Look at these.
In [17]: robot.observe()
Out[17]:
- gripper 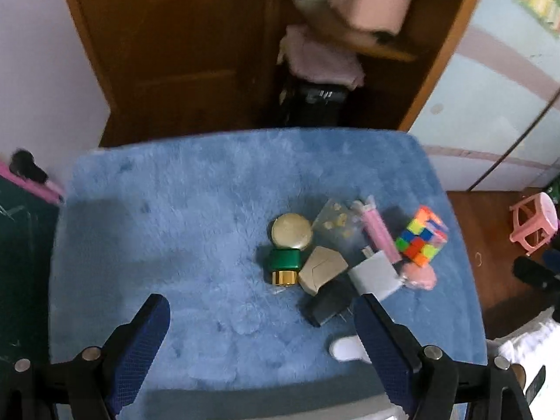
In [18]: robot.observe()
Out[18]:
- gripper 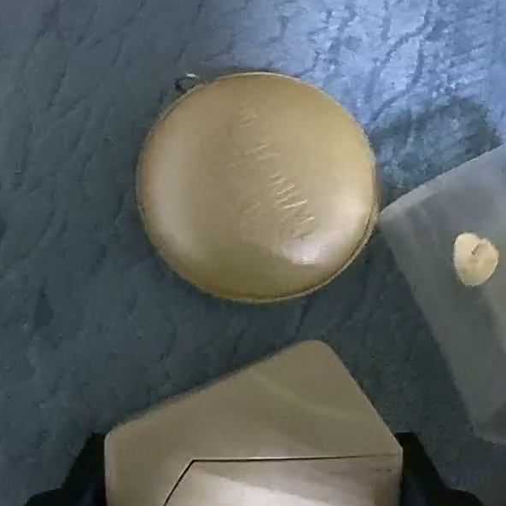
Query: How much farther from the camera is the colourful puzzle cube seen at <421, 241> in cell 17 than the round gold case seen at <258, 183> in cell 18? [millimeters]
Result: 202 millimeters
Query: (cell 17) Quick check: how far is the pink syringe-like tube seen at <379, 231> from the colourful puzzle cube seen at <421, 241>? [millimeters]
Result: 63 millimeters
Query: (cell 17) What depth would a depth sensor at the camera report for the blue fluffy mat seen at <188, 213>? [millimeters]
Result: 369 millimeters
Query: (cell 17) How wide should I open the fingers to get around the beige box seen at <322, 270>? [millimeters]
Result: 40 millimeters
